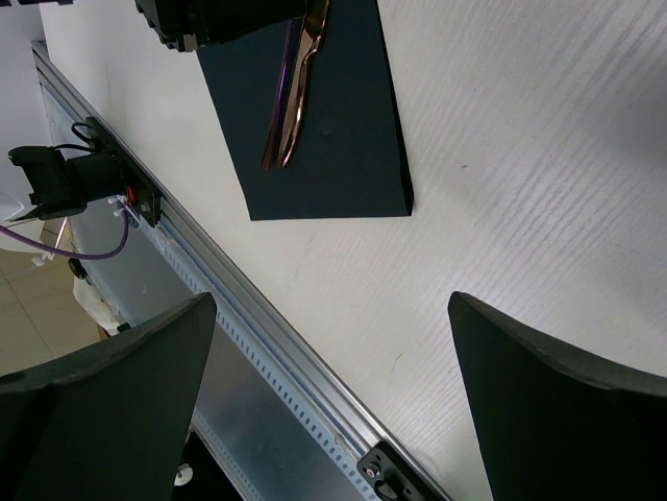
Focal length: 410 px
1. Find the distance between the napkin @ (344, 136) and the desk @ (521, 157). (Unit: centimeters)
12.4
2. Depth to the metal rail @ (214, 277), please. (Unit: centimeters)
52.1
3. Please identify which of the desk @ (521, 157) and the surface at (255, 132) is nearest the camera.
desk @ (521, 157)
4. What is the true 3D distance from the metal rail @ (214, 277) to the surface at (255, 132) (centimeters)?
23.0
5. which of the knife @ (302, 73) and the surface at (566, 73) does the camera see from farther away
knife @ (302, 73)
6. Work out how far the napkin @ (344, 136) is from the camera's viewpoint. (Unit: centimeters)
29.1
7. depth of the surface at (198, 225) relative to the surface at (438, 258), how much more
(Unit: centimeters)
22.9
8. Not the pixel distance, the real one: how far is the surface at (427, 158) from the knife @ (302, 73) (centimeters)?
11.3
